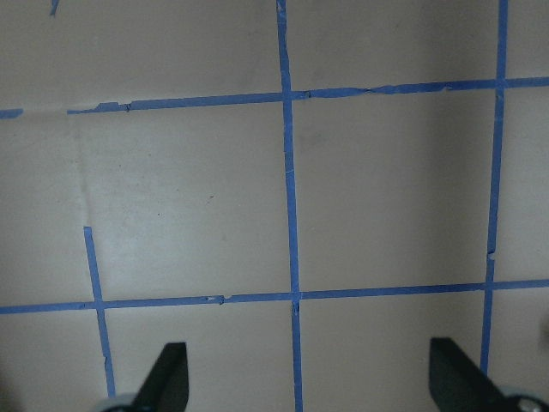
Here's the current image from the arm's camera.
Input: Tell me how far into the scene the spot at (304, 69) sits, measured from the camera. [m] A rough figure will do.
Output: 0.44 m.
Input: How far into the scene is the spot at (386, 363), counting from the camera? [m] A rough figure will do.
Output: Roughly 0.52 m.
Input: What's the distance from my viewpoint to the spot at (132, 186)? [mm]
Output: It's about 472 mm away.
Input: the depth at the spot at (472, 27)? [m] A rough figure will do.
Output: 0.43 m, roughly.
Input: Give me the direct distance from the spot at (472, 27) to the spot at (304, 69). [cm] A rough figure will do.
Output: About 19 cm apart.
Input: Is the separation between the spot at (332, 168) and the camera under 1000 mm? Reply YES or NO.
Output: YES
